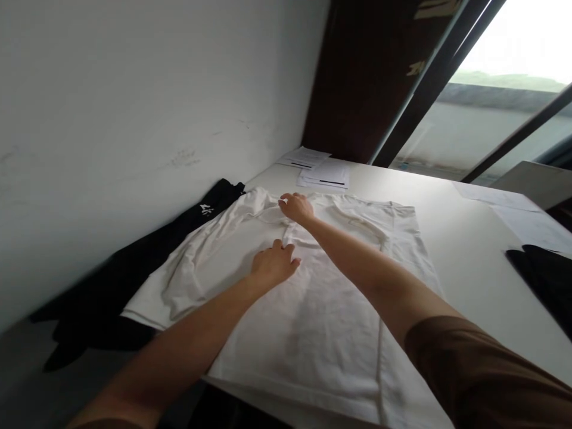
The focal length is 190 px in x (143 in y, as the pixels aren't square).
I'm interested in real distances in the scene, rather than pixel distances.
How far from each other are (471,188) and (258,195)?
1056 mm

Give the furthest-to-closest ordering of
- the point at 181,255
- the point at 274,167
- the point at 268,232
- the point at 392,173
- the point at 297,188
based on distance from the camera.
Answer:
the point at 392,173 → the point at 274,167 → the point at 297,188 → the point at 268,232 → the point at 181,255

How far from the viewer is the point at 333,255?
14.28 inches

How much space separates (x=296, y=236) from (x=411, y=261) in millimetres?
310

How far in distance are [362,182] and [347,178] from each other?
6.9 centimetres

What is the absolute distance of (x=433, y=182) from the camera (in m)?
0.927

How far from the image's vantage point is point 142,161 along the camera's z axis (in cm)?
44.2

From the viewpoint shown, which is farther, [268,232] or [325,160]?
[325,160]

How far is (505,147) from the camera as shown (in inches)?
60.17

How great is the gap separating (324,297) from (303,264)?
0.331 feet

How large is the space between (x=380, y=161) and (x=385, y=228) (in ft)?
5.425

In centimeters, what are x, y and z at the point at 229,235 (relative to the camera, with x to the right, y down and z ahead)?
(-15.7, 7.6, 51.2)

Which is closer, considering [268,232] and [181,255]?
[181,255]

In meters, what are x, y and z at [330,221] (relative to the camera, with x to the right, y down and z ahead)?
(0.145, 0.029, 0.609)

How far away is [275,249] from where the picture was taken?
1.373ft

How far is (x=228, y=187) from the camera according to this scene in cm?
59.7

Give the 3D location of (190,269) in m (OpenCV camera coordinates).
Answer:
(-0.203, 0.154, 0.394)

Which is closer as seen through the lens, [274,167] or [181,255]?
[181,255]

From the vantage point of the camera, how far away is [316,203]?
64.3cm

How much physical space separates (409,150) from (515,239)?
8.376 ft

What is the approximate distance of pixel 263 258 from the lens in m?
0.384

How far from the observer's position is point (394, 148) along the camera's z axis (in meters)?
1.771

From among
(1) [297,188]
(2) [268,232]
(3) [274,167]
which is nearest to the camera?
(2) [268,232]
